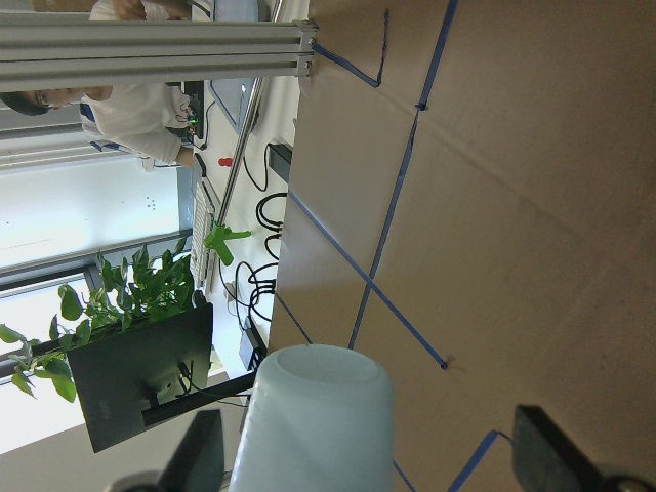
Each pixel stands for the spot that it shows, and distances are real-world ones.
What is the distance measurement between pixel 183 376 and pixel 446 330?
88.6cm

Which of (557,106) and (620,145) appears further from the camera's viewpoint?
(557,106)

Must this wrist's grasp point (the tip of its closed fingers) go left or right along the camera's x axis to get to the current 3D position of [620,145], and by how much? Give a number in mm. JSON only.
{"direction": "right", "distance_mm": 196}

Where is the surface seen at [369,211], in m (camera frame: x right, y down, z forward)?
(0.051, -0.044, 0.614)

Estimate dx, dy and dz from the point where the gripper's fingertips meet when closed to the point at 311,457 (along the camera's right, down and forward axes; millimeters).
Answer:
(-19, 18, 11)

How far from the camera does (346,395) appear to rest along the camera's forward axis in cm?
17.9

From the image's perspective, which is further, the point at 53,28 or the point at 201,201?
the point at 201,201

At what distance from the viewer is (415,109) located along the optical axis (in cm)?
50.3

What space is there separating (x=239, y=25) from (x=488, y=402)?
0.511 metres

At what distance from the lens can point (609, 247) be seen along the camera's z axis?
364mm

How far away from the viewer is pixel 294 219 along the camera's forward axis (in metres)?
0.799

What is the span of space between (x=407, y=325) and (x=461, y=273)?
0.430 ft

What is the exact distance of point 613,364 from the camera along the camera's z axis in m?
0.383

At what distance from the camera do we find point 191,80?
1.836ft

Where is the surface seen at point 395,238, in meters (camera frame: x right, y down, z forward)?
(0.079, -0.009, 0.583)

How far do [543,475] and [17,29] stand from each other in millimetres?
547

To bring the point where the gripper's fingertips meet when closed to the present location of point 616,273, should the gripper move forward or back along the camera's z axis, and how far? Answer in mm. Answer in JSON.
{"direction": "forward", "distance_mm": 204}

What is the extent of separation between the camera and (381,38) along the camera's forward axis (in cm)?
52.2

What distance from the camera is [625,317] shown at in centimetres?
36.6

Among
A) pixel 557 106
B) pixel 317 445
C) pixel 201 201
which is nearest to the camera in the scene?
pixel 317 445

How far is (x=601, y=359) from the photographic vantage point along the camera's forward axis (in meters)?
0.391

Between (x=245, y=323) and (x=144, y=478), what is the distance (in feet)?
4.084

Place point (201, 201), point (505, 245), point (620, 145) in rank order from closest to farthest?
1. point (620, 145)
2. point (505, 245)
3. point (201, 201)

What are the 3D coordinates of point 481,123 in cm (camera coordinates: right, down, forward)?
(13.9, -11.2, 43.7)

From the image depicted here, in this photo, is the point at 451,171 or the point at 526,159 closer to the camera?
the point at 526,159

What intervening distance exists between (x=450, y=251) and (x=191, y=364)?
900 mm

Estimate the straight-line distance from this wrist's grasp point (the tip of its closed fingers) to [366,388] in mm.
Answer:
25
